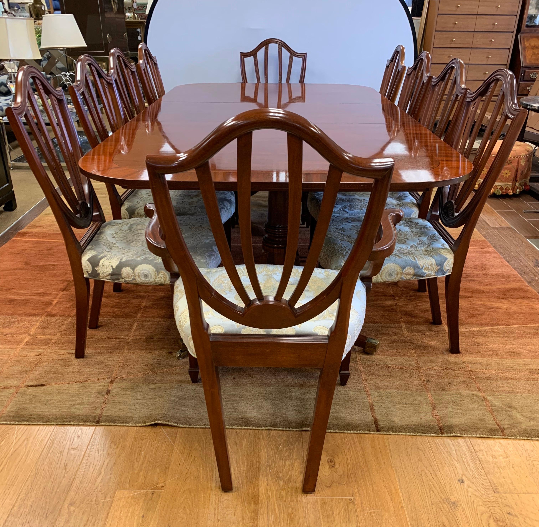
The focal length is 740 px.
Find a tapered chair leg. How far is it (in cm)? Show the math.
Position in the image: (216, 418)
Opposite edges: (206, 351), (228, 491)
Apparent span = √((228 − 206)² + (491 − 351)²) = 142 px
Real span ≈ 38.2 cm
Depth = focal length × real span ÷ apparent span = 740 × 38.2 ÷ 142 = 199.1 cm
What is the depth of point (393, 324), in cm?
284.0
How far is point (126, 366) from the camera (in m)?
2.567
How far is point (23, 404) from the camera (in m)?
2.375
